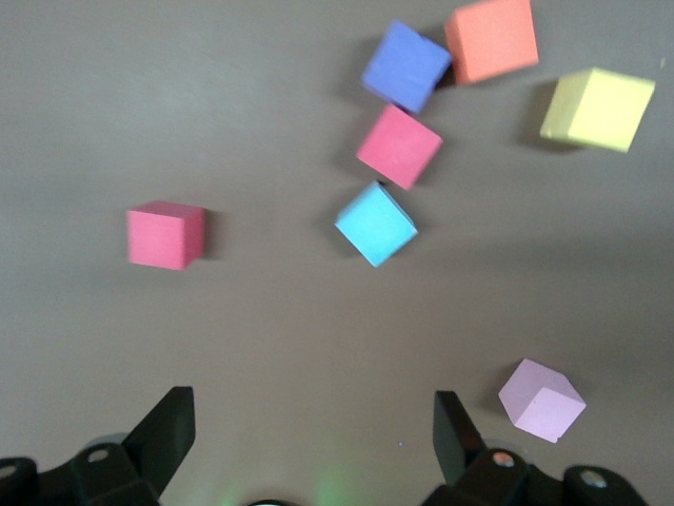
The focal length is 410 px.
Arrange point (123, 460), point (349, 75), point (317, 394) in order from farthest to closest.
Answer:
1. point (317, 394)
2. point (349, 75)
3. point (123, 460)

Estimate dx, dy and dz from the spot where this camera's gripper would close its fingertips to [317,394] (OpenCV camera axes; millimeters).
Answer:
(-21, 125, 392)

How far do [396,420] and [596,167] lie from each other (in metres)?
0.401

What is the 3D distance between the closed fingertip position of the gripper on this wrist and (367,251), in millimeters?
275

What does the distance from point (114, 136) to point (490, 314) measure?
1.618 feet

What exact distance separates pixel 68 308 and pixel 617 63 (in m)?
0.706

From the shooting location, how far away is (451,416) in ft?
0.423

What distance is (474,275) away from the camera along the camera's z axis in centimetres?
49.2

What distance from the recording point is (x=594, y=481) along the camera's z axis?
9.4cm

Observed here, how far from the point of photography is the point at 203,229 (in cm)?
49.1

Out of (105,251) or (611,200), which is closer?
(611,200)

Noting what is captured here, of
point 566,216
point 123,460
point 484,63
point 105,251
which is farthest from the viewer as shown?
point 105,251

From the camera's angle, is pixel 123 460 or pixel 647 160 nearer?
pixel 123 460

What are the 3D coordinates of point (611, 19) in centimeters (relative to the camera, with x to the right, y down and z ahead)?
(27.0, -23.7, 40.4)

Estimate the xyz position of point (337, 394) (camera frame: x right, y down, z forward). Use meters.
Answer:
(-0.004, 0.186, 0.554)

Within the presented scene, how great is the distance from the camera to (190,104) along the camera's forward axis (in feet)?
1.469

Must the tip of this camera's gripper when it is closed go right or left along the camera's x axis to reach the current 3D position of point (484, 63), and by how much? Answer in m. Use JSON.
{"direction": "right", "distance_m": 0.142}

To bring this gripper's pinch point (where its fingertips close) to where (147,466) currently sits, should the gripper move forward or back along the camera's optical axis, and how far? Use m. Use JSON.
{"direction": "back", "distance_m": 0.047}

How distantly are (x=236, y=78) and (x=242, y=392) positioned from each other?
0.399m

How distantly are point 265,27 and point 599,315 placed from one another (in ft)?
1.674

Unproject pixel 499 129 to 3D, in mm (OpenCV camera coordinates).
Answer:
(173, -139, 440)

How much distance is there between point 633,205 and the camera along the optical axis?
45.7 centimetres

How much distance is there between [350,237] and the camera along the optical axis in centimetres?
42.4

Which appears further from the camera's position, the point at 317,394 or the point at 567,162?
the point at 317,394

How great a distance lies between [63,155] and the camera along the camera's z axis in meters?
0.472

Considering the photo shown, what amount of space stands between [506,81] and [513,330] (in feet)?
0.960

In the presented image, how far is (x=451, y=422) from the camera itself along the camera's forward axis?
12.6 centimetres
